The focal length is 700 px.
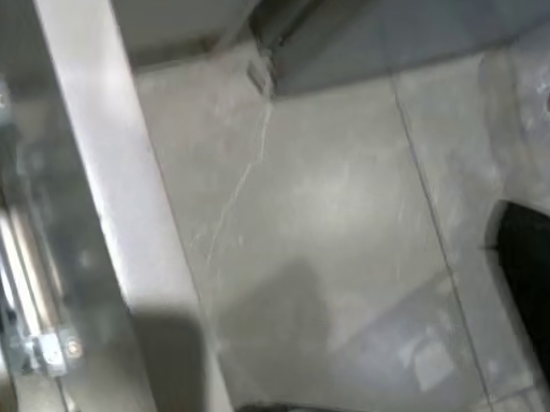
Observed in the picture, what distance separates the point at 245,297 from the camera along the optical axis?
967 millimetres

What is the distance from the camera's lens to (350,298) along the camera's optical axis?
1.02 m

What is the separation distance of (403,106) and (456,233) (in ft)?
0.67

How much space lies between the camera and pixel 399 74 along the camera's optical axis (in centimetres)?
110.5

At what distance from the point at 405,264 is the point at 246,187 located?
26.4 centimetres

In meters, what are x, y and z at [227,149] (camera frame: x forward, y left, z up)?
(0.989, 0.075, 0.076)

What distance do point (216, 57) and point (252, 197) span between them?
0.20 m

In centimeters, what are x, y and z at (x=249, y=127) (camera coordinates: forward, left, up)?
(100.5, 4.4, 10.8)

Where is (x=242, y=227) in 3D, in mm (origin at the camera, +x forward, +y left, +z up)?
(980, 54, -32)

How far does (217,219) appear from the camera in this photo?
0.97 metres

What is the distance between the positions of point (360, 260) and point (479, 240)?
204 millimetres

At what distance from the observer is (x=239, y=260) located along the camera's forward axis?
0.97 m

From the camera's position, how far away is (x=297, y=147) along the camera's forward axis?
102.5 centimetres

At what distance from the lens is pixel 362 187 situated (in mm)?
1052

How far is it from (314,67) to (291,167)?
0.17 metres

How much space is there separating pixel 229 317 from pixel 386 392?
261 mm

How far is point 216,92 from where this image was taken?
1.00 m

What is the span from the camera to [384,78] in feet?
3.59
